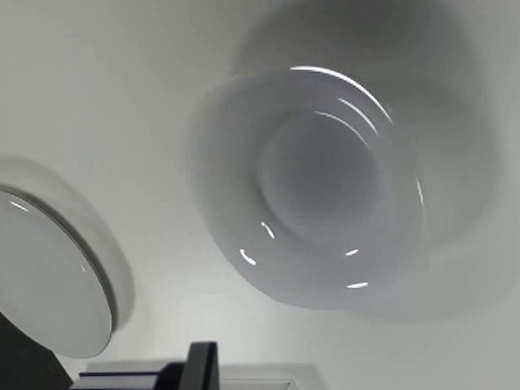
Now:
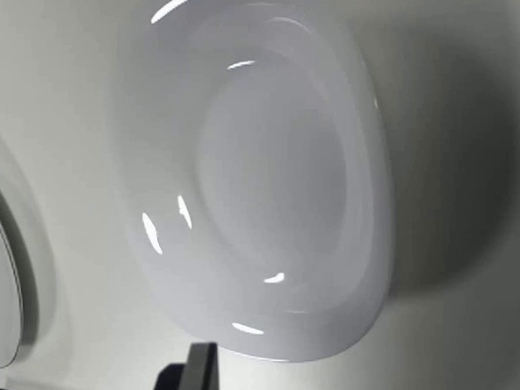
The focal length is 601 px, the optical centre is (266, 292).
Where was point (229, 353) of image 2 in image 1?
[299, 306]
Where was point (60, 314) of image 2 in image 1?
[138, 304]
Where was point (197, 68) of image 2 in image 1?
[255, 122]
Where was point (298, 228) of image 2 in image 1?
[346, 216]
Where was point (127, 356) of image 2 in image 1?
[208, 324]
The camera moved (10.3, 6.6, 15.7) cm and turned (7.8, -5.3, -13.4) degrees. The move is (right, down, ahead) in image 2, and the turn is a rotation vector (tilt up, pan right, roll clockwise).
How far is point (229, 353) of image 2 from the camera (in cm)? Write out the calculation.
Same point in image 1: (299, 306)
Lens distortion: small
Without the rotation = (299, 306) rotated by (-7.8, 5.3, 13.4) degrees = (342, 403)
Shift in x = 342 - 229 = 113 px
Pixels from centre = 342 - 266 = 76 px
Depth = (focal length * move right - pixels from centre * move ahead) / shift = (601 * 10.3 - 76 * 15.7) / 113 = (6190.3 - 1193.2) / 113 = 4997.1 / 113 = 44.2 cm
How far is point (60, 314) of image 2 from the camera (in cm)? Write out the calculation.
Same point in image 1: (138, 304)
Lens distortion: small
Without the rotation = (138, 304) rotated by (-7.8, 5.3, 13.4) degrees = (185, 362)
Shift in x = 185 - 60 = 125 px
Pixels from centre = 185 - 266 = -81 px
Depth = (focal length * move right - pixels from centre * move ahead) / shift = (601 * 10.3 - (-81) * 15.7) / 125 = (6190.3 - (-1271.7)) / 125 = 7462 / 125 = 59.7 cm
